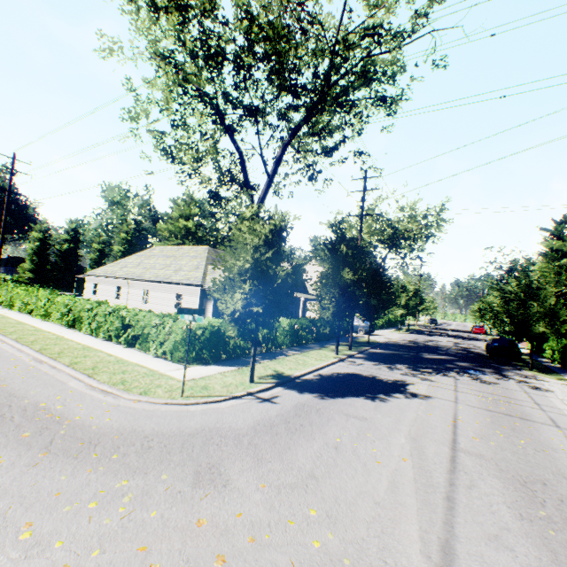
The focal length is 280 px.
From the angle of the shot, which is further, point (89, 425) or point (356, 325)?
point (356, 325)

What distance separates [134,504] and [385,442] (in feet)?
17.2

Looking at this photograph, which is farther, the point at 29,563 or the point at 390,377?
the point at 390,377

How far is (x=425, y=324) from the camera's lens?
63.5 meters

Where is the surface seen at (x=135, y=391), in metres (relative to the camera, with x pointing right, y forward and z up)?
(-4.15, 7.98, -3.03)

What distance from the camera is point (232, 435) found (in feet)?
20.4

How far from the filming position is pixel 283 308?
10469mm

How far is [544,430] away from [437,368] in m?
7.52

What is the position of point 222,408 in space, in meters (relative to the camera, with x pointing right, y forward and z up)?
(-1.62, 7.57, -3.35)

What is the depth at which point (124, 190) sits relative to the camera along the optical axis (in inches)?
2618

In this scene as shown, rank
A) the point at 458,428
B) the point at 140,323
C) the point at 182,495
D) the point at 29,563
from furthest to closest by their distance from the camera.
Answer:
1. the point at 140,323
2. the point at 458,428
3. the point at 182,495
4. the point at 29,563

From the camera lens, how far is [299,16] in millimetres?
13531

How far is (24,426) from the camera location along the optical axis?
5758 millimetres

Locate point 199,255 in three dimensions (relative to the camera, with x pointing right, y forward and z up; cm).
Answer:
(-881, 2983, 294)

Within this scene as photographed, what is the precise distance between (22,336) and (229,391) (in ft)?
37.7

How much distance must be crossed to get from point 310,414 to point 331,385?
10.1 feet

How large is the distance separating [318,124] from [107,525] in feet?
79.0

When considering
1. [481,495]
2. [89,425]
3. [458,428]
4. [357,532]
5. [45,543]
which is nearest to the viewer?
[45,543]

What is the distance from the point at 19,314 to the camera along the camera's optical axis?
19391 millimetres

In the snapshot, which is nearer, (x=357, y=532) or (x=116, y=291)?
(x=357, y=532)

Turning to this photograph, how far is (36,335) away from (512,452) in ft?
61.7

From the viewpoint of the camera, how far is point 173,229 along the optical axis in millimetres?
64125

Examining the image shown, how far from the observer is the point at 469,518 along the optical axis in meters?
4.41
